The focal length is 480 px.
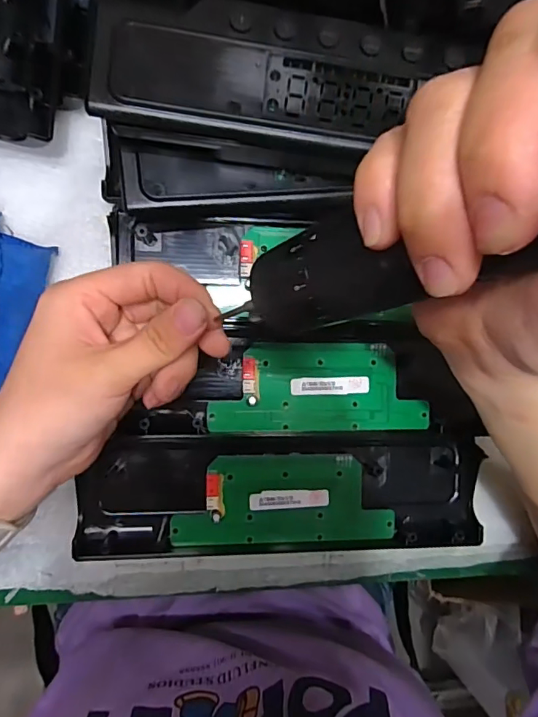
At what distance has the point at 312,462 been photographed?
29.6 centimetres

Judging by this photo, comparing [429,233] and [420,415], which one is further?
[420,415]

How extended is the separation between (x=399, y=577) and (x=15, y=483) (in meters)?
0.242

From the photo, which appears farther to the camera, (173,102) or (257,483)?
(257,483)

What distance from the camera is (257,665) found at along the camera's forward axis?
264 millimetres

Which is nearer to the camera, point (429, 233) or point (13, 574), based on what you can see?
point (429, 233)

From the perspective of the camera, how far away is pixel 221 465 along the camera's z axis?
290mm

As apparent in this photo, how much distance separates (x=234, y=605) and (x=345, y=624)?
9.5cm

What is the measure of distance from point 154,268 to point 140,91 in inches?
3.32

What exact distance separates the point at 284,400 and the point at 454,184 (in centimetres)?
19.9

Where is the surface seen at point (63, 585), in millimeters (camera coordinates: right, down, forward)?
(-126, 140, 290)

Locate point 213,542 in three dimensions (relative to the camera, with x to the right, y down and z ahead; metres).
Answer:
(-0.034, 0.113, 0.289)

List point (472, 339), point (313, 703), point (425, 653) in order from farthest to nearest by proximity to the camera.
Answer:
point (425, 653)
point (313, 703)
point (472, 339)

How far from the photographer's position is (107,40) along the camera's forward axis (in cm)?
23.5

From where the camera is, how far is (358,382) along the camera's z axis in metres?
0.301

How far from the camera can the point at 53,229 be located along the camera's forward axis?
0.972 feet

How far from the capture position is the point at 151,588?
0.977 ft

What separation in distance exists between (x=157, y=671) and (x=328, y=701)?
106 millimetres

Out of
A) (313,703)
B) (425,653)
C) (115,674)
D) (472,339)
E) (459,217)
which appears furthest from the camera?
(425,653)

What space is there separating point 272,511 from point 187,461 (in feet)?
0.199

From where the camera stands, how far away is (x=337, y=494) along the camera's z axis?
29.6cm

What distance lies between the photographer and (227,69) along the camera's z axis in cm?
24.2

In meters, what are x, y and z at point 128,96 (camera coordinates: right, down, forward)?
(-0.066, -0.123, 0.237)
